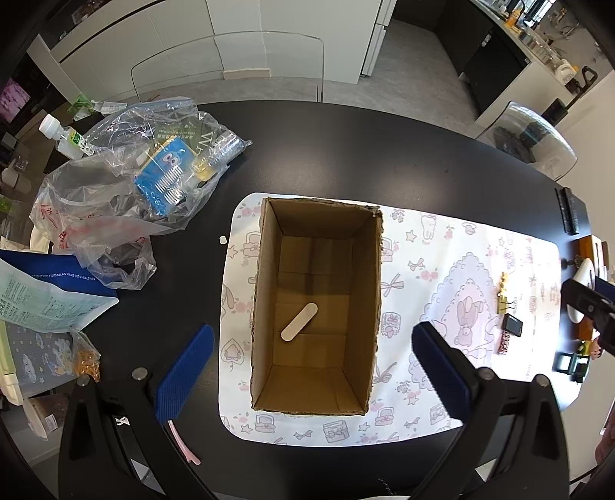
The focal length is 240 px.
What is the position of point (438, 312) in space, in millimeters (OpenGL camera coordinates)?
(201, -92, -333)

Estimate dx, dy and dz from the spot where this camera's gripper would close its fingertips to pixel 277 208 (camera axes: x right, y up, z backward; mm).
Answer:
(-34, 80, -94)

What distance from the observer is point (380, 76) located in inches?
51.14

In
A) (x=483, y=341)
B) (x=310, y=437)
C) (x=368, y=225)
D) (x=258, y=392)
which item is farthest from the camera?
(x=483, y=341)

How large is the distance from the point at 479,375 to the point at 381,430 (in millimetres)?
346

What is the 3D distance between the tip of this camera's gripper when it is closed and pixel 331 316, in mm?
197

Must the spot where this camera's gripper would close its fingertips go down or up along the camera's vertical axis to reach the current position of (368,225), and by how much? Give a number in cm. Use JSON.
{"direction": "up", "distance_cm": 6.4}

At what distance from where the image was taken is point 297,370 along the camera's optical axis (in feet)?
0.944

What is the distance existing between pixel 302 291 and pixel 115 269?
0.949 ft

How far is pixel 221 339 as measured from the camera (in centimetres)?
31.1

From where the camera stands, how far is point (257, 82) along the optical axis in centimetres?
124.1

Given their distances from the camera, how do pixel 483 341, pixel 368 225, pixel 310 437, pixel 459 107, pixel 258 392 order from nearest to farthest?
pixel 258 392, pixel 368 225, pixel 310 437, pixel 483 341, pixel 459 107

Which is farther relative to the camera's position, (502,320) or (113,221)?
(502,320)

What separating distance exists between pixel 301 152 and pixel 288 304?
24.0cm

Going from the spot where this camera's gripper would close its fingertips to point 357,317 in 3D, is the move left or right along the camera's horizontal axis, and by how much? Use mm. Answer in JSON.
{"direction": "right", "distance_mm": 51}

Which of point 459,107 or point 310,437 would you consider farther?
point 459,107

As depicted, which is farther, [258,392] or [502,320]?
[502,320]

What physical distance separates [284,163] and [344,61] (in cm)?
128.6

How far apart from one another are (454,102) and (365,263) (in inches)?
75.94

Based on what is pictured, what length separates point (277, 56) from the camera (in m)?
1.071

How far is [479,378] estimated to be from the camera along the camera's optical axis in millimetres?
61

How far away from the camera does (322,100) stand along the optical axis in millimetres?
1232

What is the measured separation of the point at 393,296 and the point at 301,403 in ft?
0.678

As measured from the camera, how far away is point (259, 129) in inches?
14.45

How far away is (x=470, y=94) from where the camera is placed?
1.361m

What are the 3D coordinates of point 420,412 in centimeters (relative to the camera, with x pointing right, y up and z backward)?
(18.3, -26.8, -30.5)

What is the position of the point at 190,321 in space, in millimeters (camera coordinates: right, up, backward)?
(-185, -101, -313)
